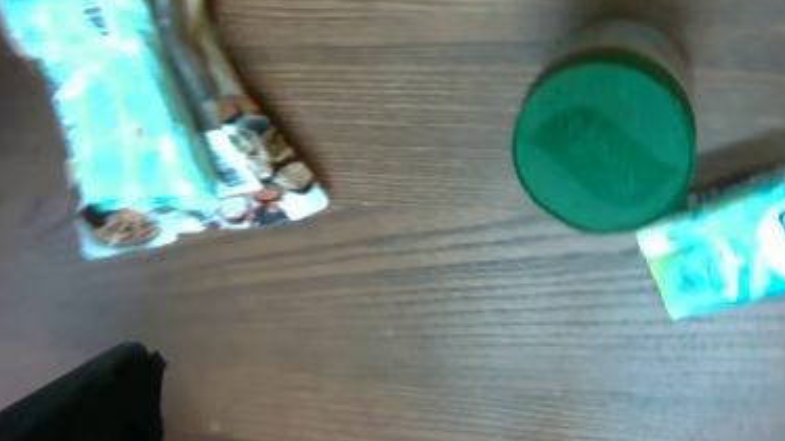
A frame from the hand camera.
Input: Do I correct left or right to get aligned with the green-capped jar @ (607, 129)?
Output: right
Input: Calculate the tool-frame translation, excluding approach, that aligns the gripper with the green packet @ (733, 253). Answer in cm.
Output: right by 10.5 / down by 10.3
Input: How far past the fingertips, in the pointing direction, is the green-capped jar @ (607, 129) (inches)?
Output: 5.8
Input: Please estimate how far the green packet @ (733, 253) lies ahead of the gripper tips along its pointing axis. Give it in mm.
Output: 183
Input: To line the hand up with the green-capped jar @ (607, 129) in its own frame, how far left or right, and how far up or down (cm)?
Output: right by 3.8 / down by 2.7
